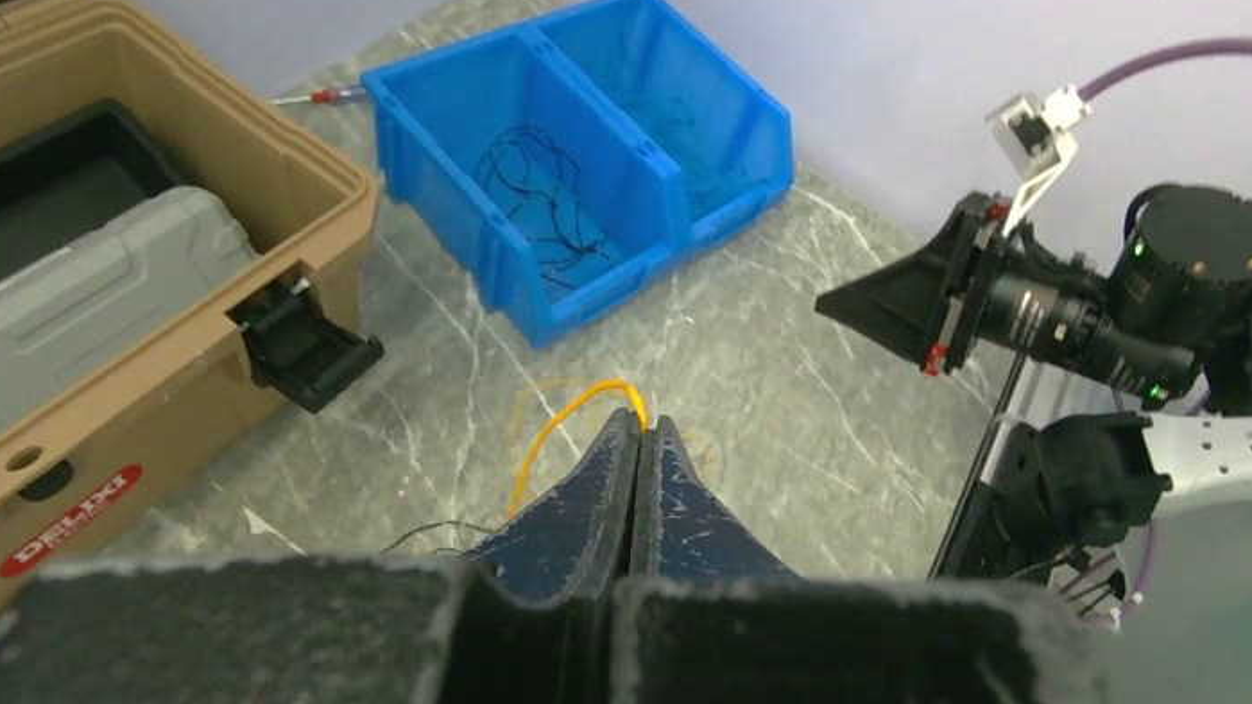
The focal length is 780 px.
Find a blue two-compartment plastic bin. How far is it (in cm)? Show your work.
Location: (588, 144)
Endpoints: (510, 27), (661, 273)
Span in pixels = √((661 − 510)² + (273 − 27)²) = 289 px
Physical span ≈ 24.9 cm
Distance from the camera = focal length × physical span / span in pixels = 780 × 24.9 / 289 = 67.2 cm
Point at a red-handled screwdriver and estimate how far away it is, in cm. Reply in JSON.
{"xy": [330, 92], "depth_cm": 71.4}
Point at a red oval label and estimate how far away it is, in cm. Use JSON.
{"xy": [56, 531], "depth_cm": 41.5}
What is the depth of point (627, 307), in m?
0.680
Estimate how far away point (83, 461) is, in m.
0.392
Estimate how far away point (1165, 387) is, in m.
0.398
